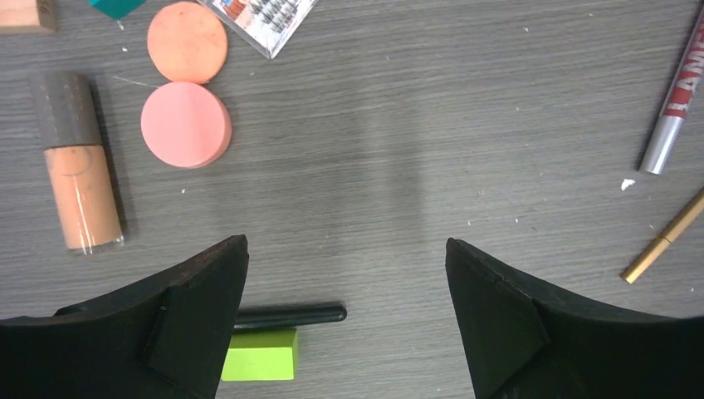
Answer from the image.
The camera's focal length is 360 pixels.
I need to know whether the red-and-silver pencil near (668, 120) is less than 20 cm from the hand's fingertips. no
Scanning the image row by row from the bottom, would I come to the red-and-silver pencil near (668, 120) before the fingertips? No.
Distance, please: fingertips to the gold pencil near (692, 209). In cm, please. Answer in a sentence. The gap from the gripper tips to the gold pencil near (692, 209) is around 26.6 cm.
